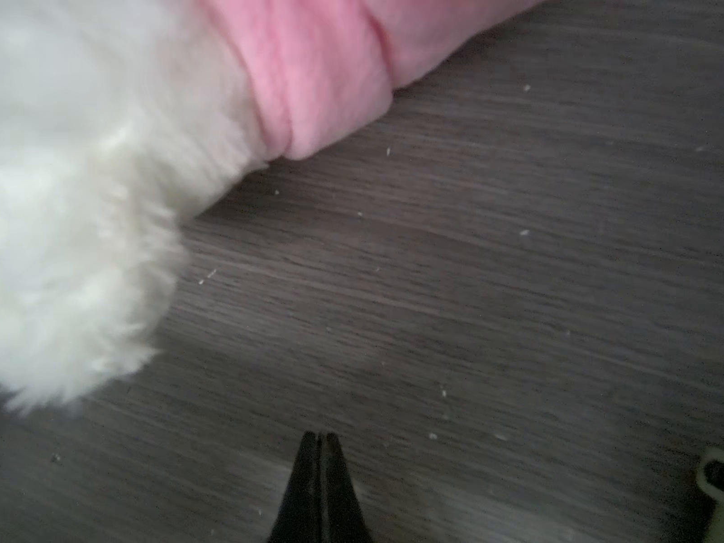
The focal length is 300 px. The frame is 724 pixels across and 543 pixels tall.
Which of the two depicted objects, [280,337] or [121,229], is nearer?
[121,229]

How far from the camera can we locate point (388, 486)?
10.7cm

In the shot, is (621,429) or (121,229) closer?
(121,229)

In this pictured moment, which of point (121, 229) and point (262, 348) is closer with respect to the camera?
point (121, 229)

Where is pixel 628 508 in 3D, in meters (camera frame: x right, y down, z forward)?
(0.080, 0.067, 0.103)

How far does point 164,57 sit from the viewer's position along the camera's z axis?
4.3 centimetres

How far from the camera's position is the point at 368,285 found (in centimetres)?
11.2

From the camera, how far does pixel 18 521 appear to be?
0.116 m

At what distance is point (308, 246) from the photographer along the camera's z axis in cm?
11.4

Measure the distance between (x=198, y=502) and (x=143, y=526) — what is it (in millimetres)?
27

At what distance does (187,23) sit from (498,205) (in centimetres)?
9.9

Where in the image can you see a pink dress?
[321,77]

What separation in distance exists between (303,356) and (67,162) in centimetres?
8.7

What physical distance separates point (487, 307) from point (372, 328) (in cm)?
3.9

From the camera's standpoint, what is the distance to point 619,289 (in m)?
0.107

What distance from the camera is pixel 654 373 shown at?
104 millimetres

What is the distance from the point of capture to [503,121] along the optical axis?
112 millimetres

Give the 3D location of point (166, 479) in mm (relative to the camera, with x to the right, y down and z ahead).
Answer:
(-79, 78, 113)
